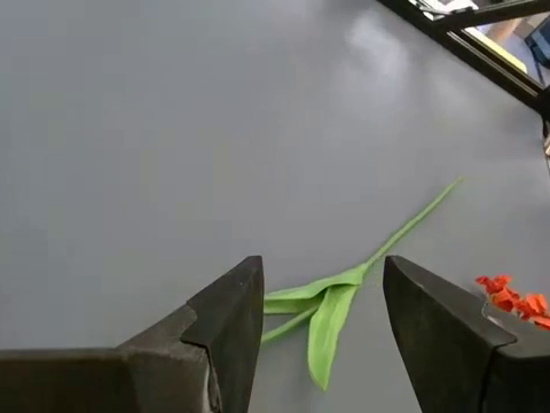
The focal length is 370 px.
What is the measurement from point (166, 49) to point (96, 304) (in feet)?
0.72

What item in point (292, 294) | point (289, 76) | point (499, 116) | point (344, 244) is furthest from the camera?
point (499, 116)

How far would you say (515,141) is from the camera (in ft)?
1.64

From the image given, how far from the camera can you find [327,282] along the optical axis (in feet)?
0.77

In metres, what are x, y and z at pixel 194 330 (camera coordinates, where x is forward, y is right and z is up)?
(0.064, -0.014, -0.021)

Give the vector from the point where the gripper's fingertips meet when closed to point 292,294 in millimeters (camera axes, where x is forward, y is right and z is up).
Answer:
(114, -4, -32)

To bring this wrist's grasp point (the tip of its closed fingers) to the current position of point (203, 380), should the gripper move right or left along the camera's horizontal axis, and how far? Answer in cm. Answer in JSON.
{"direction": "left", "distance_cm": 2.6}

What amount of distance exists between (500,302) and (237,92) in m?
0.27

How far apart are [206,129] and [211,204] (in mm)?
68

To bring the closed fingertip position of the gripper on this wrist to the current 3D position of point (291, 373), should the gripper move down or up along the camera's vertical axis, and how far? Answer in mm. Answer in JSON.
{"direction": "down", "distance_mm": 75}

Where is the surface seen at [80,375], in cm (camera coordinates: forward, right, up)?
(3.6, -1.9, -1.6)

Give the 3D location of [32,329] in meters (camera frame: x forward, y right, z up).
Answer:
(0.174, -0.112, -0.057)

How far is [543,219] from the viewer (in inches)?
16.36

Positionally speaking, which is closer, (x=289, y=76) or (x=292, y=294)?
(x=292, y=294)

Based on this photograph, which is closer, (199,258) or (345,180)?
(199,258)

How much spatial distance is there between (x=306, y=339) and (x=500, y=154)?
388 mm

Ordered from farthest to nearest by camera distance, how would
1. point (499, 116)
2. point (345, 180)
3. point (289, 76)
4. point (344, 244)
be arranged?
1. point (499, 116)
2. point (289, 76)
3. point (345, 180)
4. point (344, 244)

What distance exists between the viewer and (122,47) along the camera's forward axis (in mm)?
296

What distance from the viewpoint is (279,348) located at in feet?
0.70

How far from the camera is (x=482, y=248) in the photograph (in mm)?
341

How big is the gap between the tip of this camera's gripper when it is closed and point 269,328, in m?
0.12

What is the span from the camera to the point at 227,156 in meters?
0.28

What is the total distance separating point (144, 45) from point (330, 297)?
0.815 ft

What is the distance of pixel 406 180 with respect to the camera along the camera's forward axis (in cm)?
35.1

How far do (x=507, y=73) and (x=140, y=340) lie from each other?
70.6 cm

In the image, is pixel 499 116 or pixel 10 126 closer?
pixel 10 126

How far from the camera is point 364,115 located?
0.38 m
